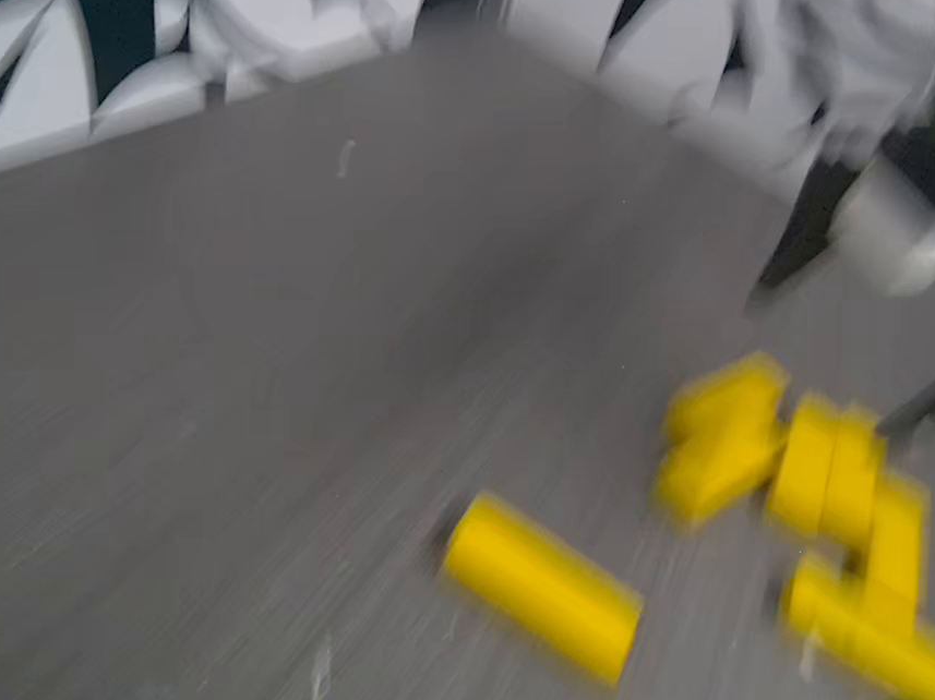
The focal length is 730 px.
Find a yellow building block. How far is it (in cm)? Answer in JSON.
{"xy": [504, 558], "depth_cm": 32.4}
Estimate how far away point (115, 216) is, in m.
0.44
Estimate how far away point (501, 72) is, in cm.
75.9
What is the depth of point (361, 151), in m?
0.57
